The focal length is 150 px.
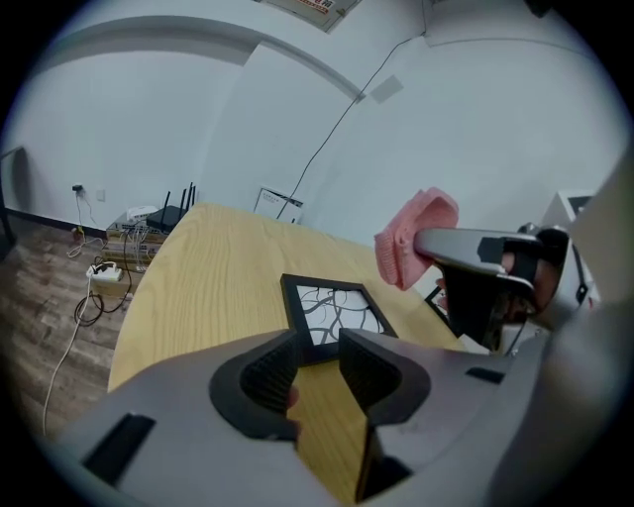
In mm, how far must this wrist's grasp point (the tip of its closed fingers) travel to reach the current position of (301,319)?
53

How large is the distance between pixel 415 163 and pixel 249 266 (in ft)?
2.177

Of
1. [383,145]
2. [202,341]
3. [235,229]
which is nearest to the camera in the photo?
[202,341]

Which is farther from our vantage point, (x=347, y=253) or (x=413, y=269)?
(x=347, y=253)

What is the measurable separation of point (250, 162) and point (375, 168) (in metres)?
0.661

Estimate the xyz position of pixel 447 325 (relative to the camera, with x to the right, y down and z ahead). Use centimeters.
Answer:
(36.8, 20.6, 32.1)

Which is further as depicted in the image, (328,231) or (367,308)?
(328,231)

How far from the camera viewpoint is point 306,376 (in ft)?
0.367

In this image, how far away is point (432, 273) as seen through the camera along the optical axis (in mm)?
398

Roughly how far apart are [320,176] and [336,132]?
11.47 inches

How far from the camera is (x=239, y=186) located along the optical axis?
0.765 meters

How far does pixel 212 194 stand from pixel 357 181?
32.06 inches

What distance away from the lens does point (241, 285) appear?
6.50 inches

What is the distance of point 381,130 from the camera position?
0.614 meters

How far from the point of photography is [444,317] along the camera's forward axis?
0.331 meters

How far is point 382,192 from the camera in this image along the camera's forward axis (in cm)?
59.2

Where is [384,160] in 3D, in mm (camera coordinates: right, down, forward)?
(309, -426, 591)

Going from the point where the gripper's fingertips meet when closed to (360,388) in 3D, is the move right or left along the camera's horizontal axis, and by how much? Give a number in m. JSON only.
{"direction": "right", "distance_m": 0.018}

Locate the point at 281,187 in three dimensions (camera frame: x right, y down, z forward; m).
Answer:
(-0.219, -0.400, 0.856)

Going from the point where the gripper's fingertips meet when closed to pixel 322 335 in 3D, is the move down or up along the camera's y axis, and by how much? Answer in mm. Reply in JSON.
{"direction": "down", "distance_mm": 35}

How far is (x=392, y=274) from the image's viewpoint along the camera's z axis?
0.139 metres

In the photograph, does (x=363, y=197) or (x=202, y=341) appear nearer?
(x=202, y=341)

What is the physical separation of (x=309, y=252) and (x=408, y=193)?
18.21 inches

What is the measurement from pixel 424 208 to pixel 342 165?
0.862 metres

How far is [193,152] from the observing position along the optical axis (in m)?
0.566

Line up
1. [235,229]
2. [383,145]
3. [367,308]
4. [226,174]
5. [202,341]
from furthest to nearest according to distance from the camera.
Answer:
[226,174], [383,145], [235,229], [367,308], [202,341]

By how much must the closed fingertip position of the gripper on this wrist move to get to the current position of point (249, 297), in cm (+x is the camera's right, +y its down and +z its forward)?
(-8.6, -0.3, 4.7)
